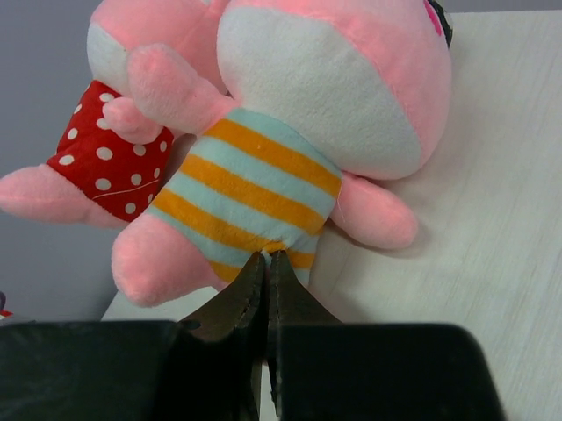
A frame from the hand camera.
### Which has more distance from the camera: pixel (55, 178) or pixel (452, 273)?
pixel (55, 178)

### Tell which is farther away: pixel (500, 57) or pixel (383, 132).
pixel (500, 57)

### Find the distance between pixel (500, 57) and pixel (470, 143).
2.0in

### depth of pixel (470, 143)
6.5in

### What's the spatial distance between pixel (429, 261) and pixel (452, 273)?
0.4in

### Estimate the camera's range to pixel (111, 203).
7.8in

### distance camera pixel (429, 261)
6.1in

